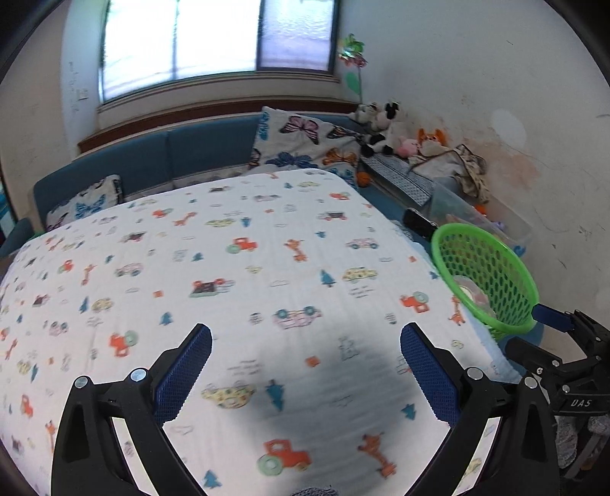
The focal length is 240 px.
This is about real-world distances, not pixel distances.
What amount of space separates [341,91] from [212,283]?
2.061m

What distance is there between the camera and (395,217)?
3.353ft

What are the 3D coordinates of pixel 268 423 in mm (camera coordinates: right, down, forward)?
(-32, 145, 171)

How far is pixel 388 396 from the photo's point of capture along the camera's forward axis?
19.3cm

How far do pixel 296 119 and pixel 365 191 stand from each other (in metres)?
0.533

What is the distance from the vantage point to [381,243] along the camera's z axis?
0.370 meters

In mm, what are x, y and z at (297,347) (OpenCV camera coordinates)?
(-6, 91, 232)

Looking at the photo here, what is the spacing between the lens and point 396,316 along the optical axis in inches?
10.48

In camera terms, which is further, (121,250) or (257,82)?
(257,82)

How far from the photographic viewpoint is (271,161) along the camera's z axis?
1101 millimetres

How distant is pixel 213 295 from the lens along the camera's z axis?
0.273m

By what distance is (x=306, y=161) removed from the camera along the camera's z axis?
1119 millimetres

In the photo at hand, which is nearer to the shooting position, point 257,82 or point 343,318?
point 343,318

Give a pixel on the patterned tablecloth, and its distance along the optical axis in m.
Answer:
(229,267), 0.310 m

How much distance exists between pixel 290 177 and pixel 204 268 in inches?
13.09

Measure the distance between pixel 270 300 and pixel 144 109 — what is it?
193.7 centimetres

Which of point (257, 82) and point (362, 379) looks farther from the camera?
point (257, 82)

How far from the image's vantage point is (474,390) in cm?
5.3
